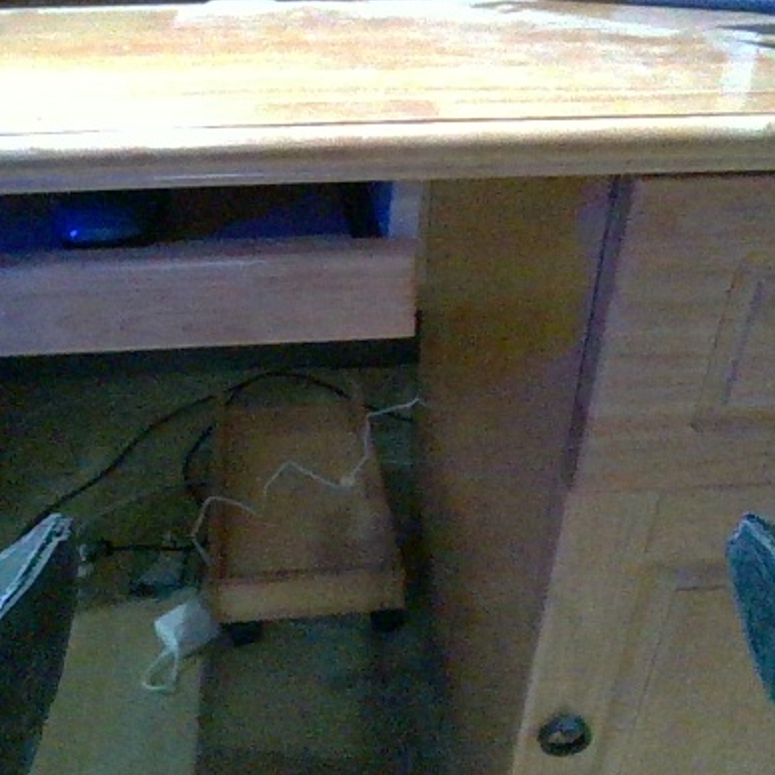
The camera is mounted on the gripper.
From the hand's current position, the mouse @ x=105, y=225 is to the left.
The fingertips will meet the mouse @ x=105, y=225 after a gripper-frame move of 11.3 cm left, 5.7 cm down and 27.3 cm forward.
